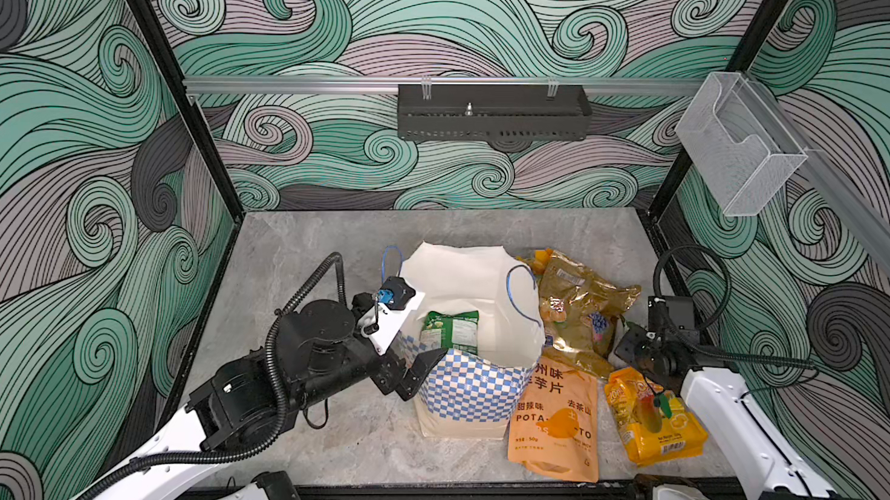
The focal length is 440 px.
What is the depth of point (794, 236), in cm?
82.6
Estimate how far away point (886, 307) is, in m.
0.660
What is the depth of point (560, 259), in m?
1.032
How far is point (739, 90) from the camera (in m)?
0.921
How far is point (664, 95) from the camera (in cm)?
102.7
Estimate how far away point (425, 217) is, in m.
1.239
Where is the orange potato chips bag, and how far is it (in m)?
(558, 398), 0.869 m
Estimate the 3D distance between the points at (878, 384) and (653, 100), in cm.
68.4
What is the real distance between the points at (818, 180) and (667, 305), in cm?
36.2
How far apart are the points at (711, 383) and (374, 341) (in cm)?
42.2
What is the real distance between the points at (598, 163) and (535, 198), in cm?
18.9
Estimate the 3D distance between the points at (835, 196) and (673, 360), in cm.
40.8
